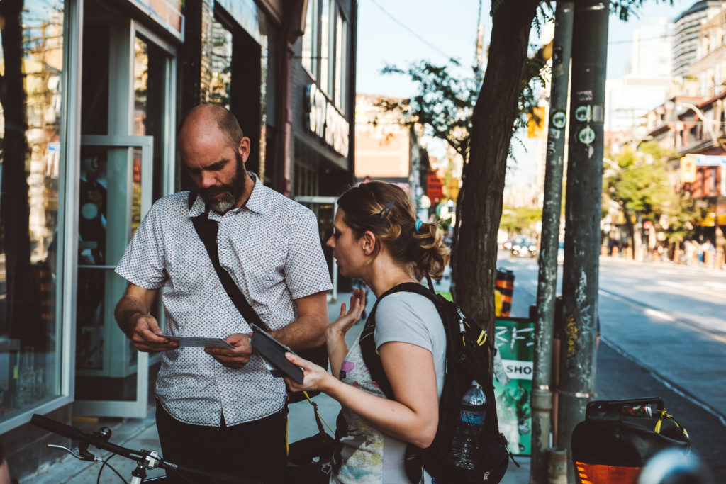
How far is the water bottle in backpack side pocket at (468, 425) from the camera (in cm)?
187.1
